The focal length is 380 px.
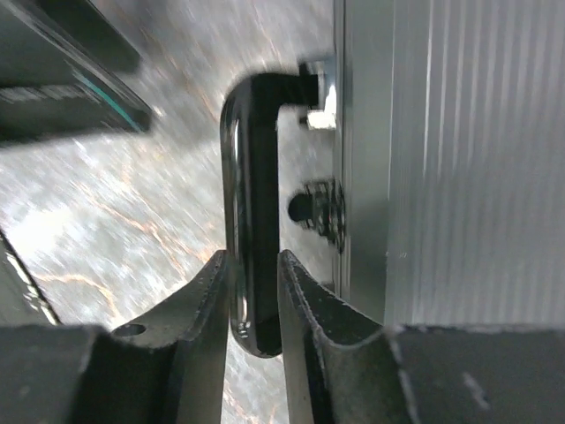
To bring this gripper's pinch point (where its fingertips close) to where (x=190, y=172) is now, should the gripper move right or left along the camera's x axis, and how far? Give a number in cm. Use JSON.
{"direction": "left", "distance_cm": 5.2}

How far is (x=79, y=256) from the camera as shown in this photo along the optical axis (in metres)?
0.277

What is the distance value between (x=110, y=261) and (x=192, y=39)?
6.55 inches

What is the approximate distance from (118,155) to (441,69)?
21.2cm

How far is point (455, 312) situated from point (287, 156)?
0.459ft

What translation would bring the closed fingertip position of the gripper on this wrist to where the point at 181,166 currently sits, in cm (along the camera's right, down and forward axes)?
(-5.8, -4.8, 10.8)

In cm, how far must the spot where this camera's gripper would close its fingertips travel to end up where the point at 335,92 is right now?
8.0

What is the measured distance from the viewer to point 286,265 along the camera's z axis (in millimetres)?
123

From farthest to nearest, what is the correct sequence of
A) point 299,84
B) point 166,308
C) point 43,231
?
point 43,231 → point 299,84 → point 166,308

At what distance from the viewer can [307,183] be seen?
250 mm

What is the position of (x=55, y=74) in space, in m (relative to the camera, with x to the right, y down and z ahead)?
(-0.093, -0.056, 0.150)

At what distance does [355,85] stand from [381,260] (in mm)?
64

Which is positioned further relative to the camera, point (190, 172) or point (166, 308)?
point (190, 172)

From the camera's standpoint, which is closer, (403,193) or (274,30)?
(403,193)

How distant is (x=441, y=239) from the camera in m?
0.142

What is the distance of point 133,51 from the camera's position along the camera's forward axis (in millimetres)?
226

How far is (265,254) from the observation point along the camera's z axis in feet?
0.459

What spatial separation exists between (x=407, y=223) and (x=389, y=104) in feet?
0.139

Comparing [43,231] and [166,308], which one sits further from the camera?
[43,231]

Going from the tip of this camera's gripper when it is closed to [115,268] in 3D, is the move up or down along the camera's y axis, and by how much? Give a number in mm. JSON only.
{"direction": "down", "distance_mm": 25}

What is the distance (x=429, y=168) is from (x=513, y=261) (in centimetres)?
4.8

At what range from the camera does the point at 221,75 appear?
0.243m

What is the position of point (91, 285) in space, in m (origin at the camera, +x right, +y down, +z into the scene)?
(-0.146, 0.056, 0.281)

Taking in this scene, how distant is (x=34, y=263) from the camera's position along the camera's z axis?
0.926 feet

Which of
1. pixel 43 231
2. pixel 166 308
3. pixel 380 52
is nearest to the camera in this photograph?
pixel 166 308

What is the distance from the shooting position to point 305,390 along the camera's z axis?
7.4 cm

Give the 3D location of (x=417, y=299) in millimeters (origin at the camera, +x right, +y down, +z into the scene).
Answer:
(50, 32, 145)
